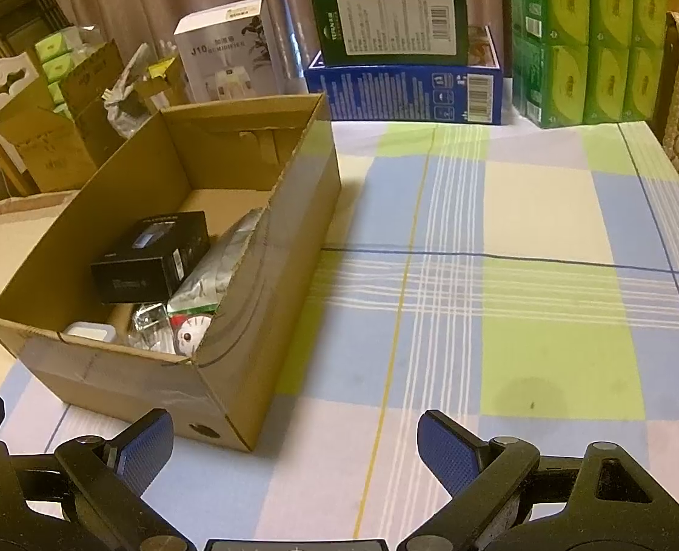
1. Which is more close to camera, the surface at column 299, row 528 or the black box @ column 151, row 258?
the surface at column 299, row 528
2. What's the length of the vector from the surface at column 143, row 26 to the black box @ column 151, row 258?
165.1 cm
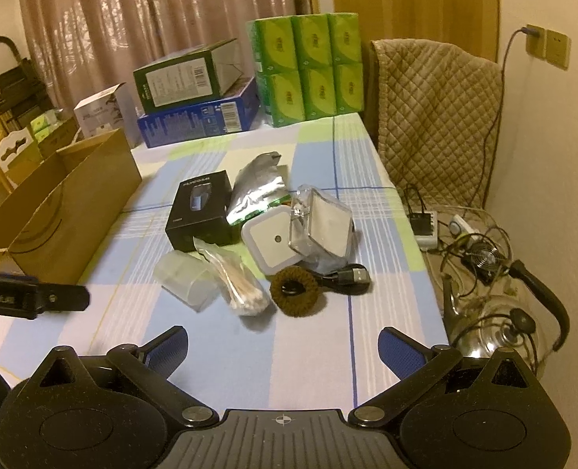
3. Which is more close to camera, the silver foil pouch @ column 256, row 188 or the padded chair @ column 437, row 113?
the silver foil pouch
4. What's the length of the vector from the white square night light @ column 274, row 241 to the open cardboard box @ column 60, row 219?
31.4 cm
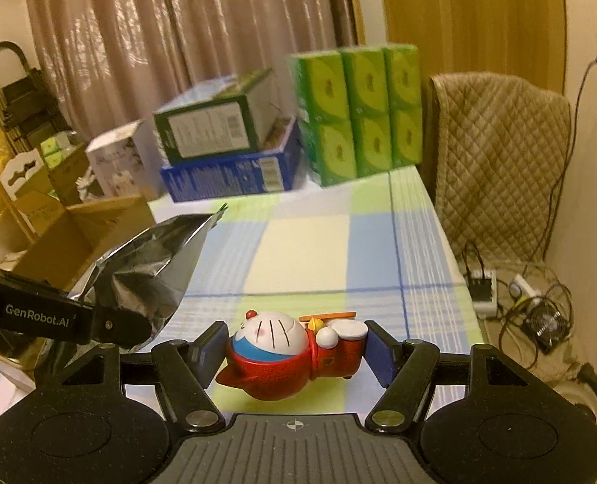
5. What's the length of the vector from the quilted chair cover @ column 499, row 161 to the surface at column 142, row 129?
86.1 cm
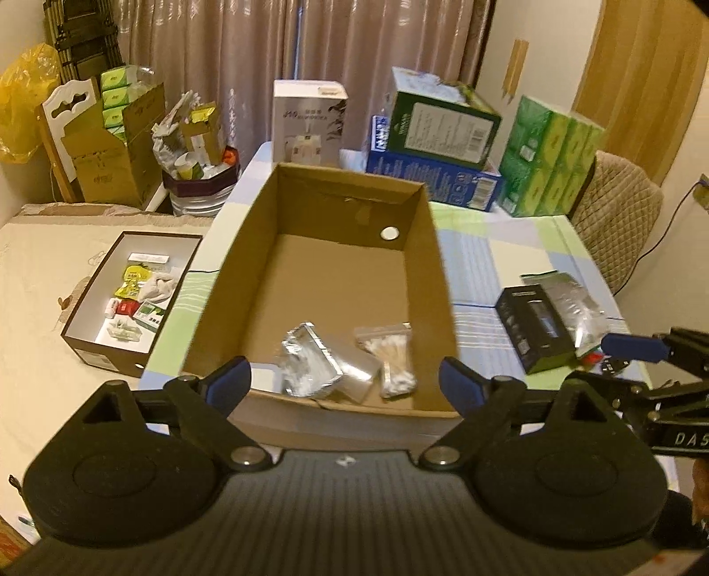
6. What's the length of the vector from the surface at column 574, row 216 to the foil pouch @ column 319, row 367?
85.4 cm
